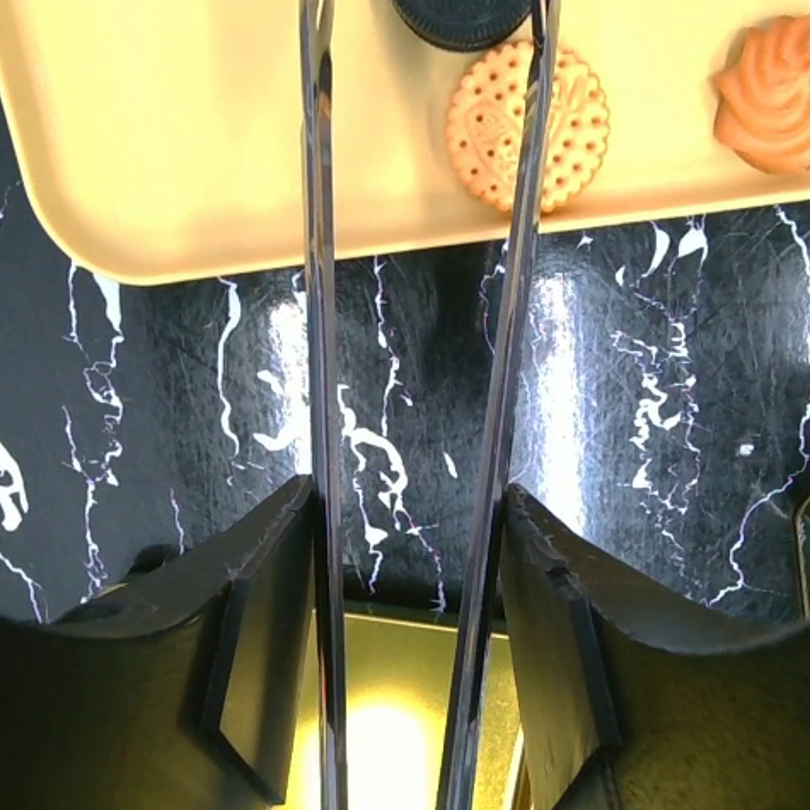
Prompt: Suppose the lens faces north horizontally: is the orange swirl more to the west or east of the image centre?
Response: east

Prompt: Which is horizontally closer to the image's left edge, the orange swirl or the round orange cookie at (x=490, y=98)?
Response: the round orange cookie

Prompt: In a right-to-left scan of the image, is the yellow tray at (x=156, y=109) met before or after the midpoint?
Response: after

